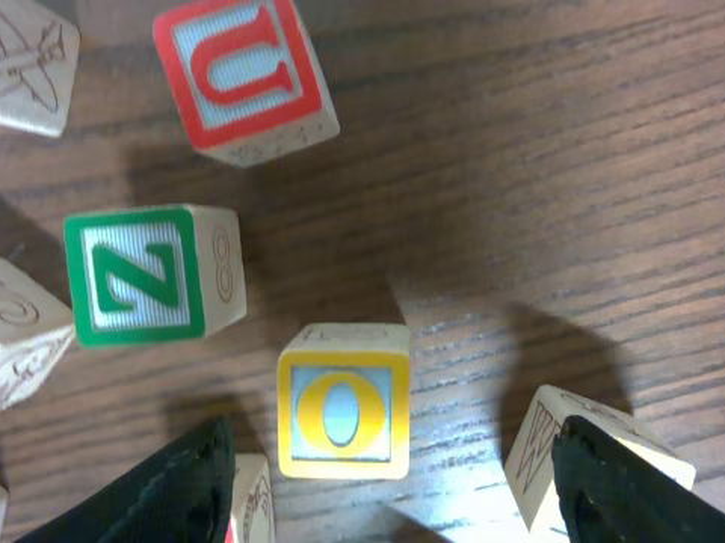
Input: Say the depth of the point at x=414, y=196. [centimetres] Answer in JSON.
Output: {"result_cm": 13.4}
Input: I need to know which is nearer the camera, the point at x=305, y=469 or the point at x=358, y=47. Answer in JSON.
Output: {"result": "point at x=305, y=469"}
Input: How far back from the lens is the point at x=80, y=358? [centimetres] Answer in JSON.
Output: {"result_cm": 14.4}
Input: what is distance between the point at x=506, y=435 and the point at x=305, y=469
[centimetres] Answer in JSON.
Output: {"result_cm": 6.0}
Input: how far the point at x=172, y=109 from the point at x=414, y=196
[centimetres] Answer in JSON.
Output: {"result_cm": 7.0}
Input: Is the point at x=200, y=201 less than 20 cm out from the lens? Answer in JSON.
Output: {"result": true}
